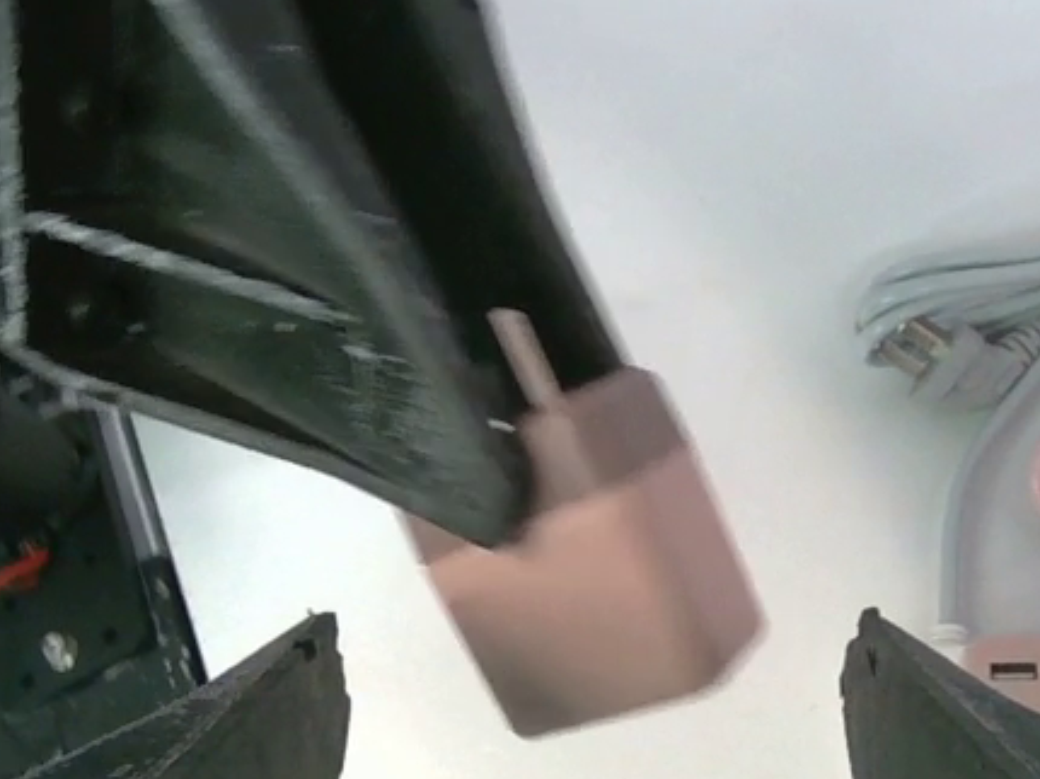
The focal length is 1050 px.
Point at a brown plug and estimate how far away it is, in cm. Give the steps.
Pixel: (603, 613)
Endpoints: (433, 583), (693, 453)
Apparent size = √((693 - 433)² + (583 - 453)²) = 291 px
Real size ≈ 4.3 cm
Depth = focal length · real size / apparent size = 1050 · 4.3 / 291 = 15.5 cm
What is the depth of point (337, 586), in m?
0.43
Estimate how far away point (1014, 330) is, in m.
0.40
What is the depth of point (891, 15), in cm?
49.1
